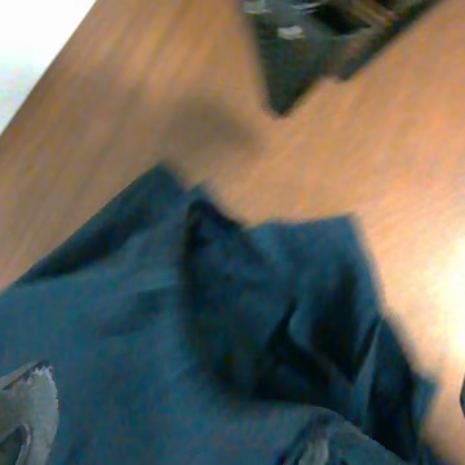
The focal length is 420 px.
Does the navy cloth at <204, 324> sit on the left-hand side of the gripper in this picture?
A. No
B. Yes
B
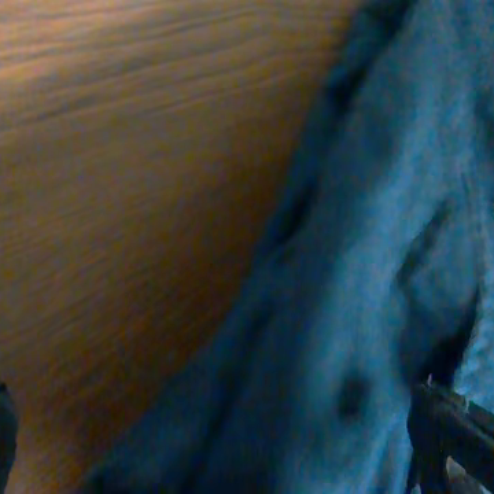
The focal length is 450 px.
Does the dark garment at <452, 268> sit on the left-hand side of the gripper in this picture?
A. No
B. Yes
A
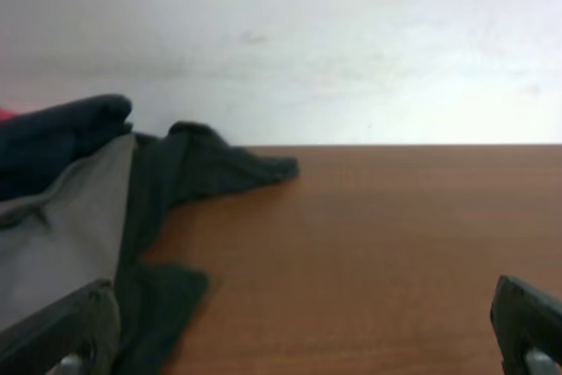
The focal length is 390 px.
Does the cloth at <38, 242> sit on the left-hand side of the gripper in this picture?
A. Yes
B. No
A
